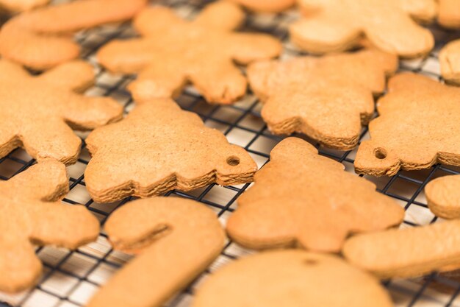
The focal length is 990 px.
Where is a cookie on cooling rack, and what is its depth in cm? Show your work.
Location: (308, 202)
Edges: (239, 204), (399, 205)
Size in the image = √((399 − 239)² + (205 − 204)²) = 160 px
True size ≈ 5.8 cm
Distance = focal length × true size / size in the image = 990 × 5.8 / 160 = 35.9 cm
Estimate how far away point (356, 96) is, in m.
0.411
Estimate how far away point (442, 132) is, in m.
0.390
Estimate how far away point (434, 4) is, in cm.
45.9
